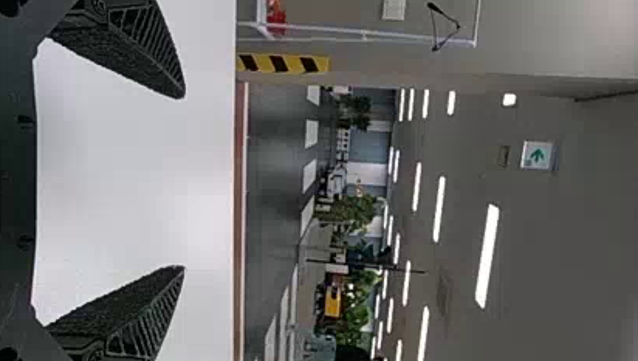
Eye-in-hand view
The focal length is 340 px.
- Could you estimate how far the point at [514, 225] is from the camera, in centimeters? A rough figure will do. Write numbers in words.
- Three hundred forty-seven centimetres.
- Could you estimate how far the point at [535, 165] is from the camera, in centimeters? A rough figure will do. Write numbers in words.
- Two hundred eighty-three centimetres.
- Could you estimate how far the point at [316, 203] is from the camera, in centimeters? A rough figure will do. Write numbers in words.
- Nine hundred nineteen centimetres.
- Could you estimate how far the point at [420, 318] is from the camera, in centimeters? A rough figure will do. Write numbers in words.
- Seven hundred fifteen centimetres.
